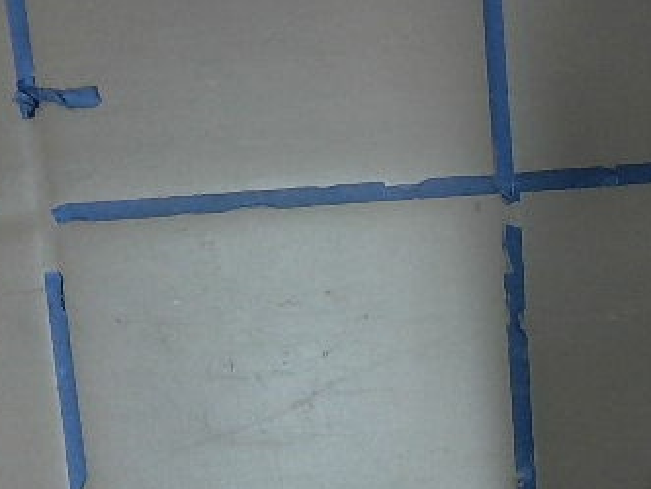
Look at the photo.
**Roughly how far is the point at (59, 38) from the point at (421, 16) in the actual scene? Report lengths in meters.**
about 0.183 meters

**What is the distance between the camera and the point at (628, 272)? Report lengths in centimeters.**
about 45.1 centimeters

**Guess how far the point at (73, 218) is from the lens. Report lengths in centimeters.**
about 49.1 centimeters

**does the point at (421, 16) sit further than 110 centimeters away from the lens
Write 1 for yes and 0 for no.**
0

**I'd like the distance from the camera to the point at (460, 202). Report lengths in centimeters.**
about 46.0 centimeters

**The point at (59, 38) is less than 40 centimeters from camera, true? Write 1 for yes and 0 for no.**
0

